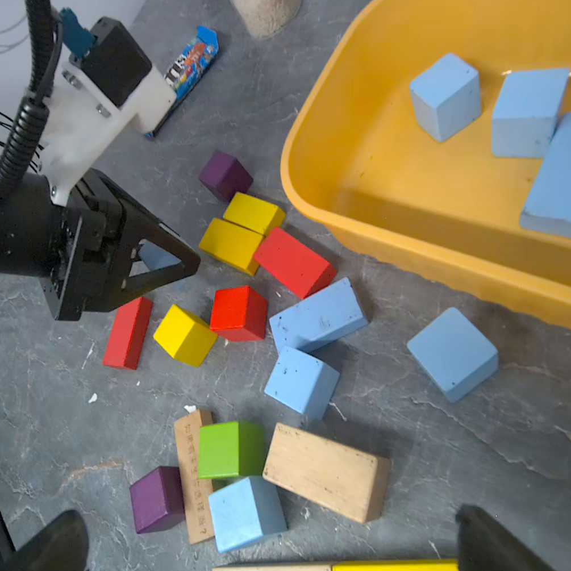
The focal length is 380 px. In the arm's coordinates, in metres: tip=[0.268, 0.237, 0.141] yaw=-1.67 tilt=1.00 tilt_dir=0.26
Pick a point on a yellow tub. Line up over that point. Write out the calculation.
Yellow tub: at (325, 117)
Spot straight below the gripper: (392, 515)
Error right in the image ≈ -0.002 m
Error up in the image ≈ 0.217 m
Image right, in the arm's axes = (cos(yaw), sin(yaw)) = (cos(-1.67), sin(-1.67)) = (-0.099, -0.995)
Image up, in the arm's axes = (-sin(yaw), cos(yaw)) = (0.995, -0.099)
Move = error right × image right + error up × image up = -0.002 × (-0.099, -0.995) + 0.217 × (0.995, -0.099) = (0.216, -0.019) m
Goal = tip + move = (0.268, 0.237) + (0.216, -0.019) = (0.484, 0.218) m
Length of the move = √(0.216² + (-0.019)²) = 0.217 m
Already lined up (within 0.02 m)? 0.217 ≥ 0.02, so no
